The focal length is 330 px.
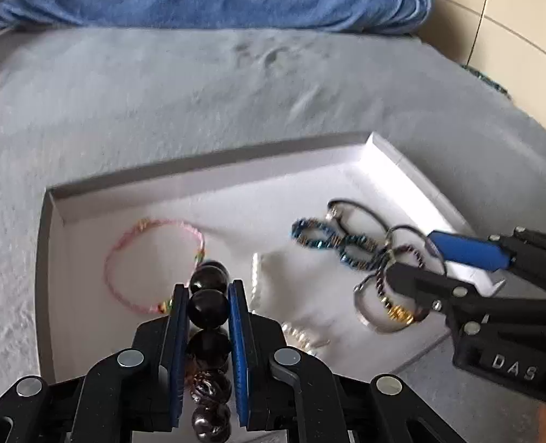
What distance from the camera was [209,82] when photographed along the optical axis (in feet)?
1.373

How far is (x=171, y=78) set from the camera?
0.413 m

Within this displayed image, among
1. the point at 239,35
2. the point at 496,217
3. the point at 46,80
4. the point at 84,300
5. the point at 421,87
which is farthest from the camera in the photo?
the point at 239,35

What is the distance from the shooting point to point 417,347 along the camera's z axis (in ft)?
0.650

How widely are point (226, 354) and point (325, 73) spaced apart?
0.508 metres

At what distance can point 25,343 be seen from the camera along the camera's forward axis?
0.149 meters

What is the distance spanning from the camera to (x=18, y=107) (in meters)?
0.320

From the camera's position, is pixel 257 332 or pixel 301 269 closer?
pixel 257 332

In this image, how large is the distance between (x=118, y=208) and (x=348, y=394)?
0.213 meters

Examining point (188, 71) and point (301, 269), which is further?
point (188, 71)

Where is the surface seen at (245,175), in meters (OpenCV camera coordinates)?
(-0.022, -0.037, 0.269)

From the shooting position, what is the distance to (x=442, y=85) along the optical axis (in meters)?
0.615

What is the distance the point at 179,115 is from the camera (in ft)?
1.143

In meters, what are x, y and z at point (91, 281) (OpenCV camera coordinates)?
(-0.115, 0.040, 0.189)

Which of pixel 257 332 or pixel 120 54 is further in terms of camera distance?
pixel 120 54

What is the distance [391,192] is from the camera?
0.299 metres

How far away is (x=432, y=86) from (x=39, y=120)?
0.691 metres

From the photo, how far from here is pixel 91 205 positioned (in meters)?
0.216

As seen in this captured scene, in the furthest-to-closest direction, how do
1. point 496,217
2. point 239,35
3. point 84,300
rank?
point 239,35 → point 496,217 → point 84,300

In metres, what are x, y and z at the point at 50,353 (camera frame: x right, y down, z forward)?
(-0.106, 0.067, 0.128)

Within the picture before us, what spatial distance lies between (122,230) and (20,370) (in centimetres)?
12.3

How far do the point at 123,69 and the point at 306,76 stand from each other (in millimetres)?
281

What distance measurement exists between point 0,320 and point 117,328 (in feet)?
0.270
